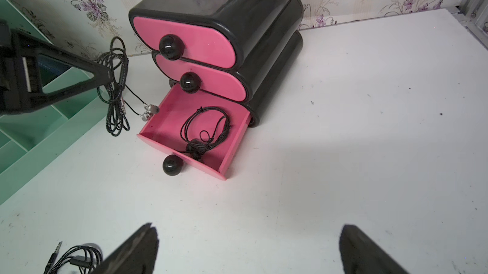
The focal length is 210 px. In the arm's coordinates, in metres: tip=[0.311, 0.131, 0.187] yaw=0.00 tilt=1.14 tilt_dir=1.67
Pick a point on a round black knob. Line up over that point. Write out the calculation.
Round black knob: at (172, 46)
Going straight down, the gripper lands at: (277, 269)
Gap right in the picture ≈ -0.098 m
Gap up in the picture ≈ 0.205 m
Picture right, in the arm's axes = (cos(yaw), sin(yaw)) = (cos(0.00), sin(0.00)) = (1.000, 0.000)
Picture up, in the arm's axes = (-sin(yaw), cos(yaw)) = (0.000, 1.000)
Move = gap right × picture right + gap up × picture up = -0.098 × (1.000, 0.000) + 0.205 × (0.000, 1.000) = (-0.098, 0.205) m
Target = tip + move = (0.311, 0.131) + (-0.098, 0.205) = (0.213, 0.336) m
Length of the move = √((-0.098)² + 0.205²) = 0.227 m
Lined up already (within 0.02 m)? 0.227 ≥ 0.02, so no
